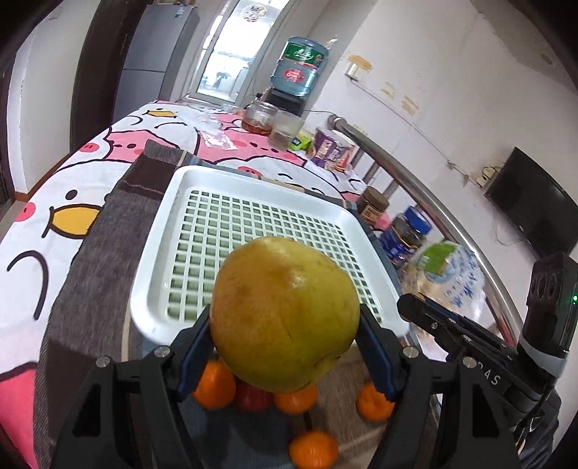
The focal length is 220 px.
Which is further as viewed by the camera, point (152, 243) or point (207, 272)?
point (207, 272)

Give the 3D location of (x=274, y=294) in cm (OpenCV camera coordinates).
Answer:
(-0.4, 1.6, 7.8)

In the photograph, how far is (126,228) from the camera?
21.0 cm

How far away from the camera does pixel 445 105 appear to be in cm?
100.8

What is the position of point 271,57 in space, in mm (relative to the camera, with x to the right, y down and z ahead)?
(-171, -2272, 1909)

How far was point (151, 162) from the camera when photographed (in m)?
0.312

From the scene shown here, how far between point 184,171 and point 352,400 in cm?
35.2

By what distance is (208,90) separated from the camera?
2.277m

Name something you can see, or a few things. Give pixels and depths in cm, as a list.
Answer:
- brown-grey woven cloth (108, 224): 20.2 cm
- white plastic grid-bottomed tray (159, 231): 19.1 cm
- large yellow-green pear (285, 318): 7.5 cm

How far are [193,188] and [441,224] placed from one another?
0.582 m

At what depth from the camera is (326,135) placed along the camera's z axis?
59.2cm

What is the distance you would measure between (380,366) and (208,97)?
321.2 cm

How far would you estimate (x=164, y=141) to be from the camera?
385mm

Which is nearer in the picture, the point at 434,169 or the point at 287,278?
the point at 287,278

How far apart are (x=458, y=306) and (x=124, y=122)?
81.5cm

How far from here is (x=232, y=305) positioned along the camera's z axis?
8.2cm

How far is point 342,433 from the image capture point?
0.505 ft

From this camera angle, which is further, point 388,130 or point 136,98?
point 136,98
